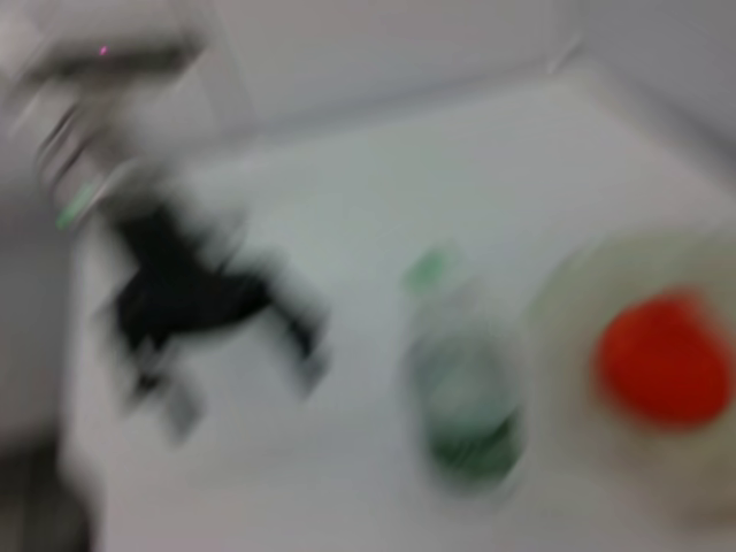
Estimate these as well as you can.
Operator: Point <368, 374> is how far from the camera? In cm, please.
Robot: 50.4 cm, roughly.
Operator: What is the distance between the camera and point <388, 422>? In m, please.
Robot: It's roughly 0.467 m from the lens.
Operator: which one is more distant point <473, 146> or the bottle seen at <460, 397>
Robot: Point <473, 146>, it's more distant.
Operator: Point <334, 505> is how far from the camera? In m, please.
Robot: Looks like 0.423 m.
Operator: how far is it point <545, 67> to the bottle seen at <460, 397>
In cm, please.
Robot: Straight line: 63.6 cm.
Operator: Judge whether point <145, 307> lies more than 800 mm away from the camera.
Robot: no
